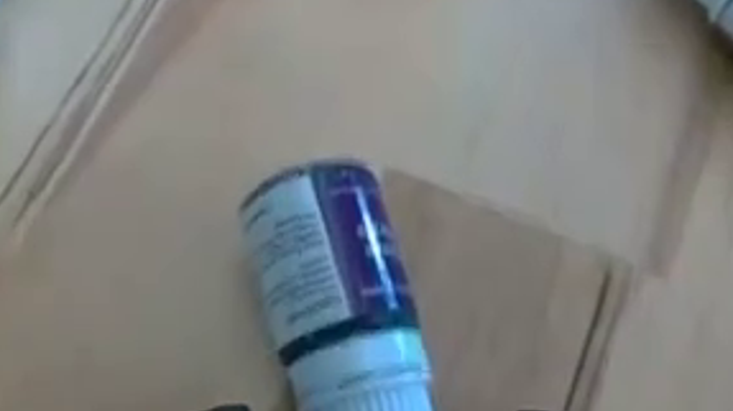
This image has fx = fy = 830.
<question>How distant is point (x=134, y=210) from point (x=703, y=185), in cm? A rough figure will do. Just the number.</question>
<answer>8</answer>
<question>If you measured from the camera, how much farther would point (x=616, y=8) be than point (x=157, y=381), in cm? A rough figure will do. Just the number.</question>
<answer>3</answer>
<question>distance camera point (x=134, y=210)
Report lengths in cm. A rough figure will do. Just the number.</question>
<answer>12</answer>
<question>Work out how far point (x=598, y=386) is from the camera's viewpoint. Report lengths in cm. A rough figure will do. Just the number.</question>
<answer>11</answer>
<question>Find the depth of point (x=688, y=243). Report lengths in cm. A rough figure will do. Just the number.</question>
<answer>12</answer>
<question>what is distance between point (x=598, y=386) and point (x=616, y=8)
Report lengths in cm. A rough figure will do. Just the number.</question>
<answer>6</answer>
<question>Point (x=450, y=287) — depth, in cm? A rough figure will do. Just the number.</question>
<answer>12</answer>
